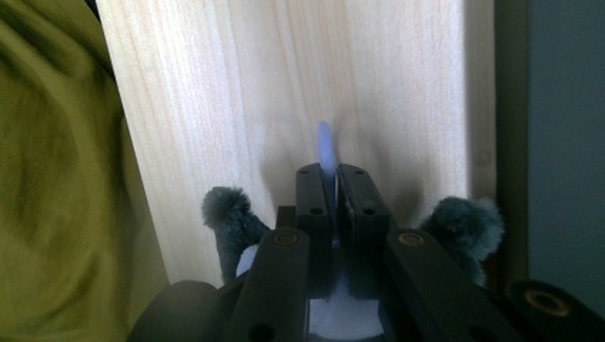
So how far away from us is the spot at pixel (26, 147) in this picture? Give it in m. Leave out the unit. 0.199
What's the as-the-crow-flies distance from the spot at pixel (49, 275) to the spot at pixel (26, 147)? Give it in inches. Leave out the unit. 3.7
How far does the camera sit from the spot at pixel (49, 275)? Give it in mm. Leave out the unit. 221
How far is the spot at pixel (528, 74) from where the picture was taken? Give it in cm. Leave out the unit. 10.2
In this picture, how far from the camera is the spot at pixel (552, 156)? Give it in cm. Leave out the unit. 10.7
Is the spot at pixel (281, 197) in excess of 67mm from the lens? Yes
